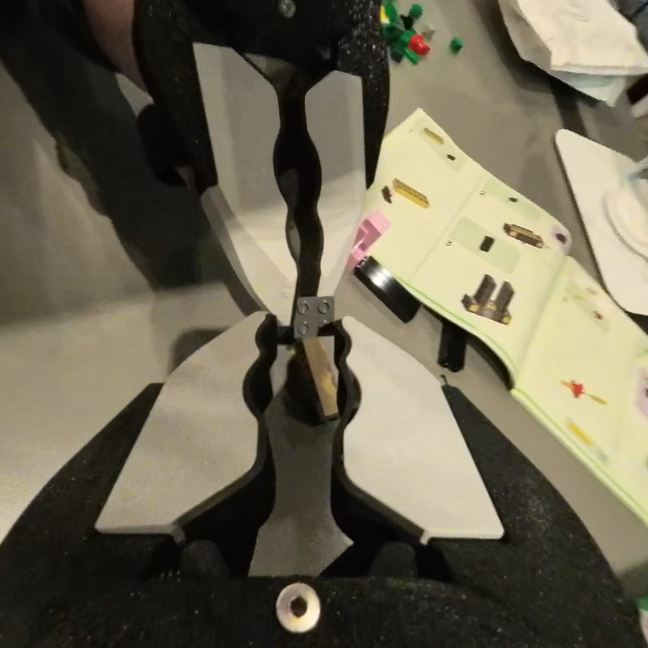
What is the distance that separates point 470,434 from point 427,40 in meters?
0.454

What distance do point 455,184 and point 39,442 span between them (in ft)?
1.109

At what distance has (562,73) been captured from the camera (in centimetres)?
47.3

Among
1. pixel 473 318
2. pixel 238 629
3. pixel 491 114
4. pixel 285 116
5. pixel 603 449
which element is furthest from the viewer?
pixel 491 114

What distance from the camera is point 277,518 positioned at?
0.173 m

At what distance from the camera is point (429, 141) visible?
34.2cm

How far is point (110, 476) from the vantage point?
6.7 cm

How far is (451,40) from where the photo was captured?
42.9cm

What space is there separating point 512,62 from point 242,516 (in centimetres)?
57.6

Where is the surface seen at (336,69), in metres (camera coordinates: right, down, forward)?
(0.004, -0.092, 0.145)

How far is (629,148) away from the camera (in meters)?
0.536

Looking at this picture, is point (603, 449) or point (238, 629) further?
point (603, 449)

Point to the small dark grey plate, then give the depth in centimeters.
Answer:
[314, 317], 14.7 centimeters

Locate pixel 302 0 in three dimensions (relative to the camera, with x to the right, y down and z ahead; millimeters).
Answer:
(-8, -105, 131)

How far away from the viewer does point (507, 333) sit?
10.53 inches

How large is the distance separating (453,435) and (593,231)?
42.1cm

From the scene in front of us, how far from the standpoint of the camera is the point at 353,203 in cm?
15.0

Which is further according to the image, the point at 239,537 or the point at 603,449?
the point at 603,449
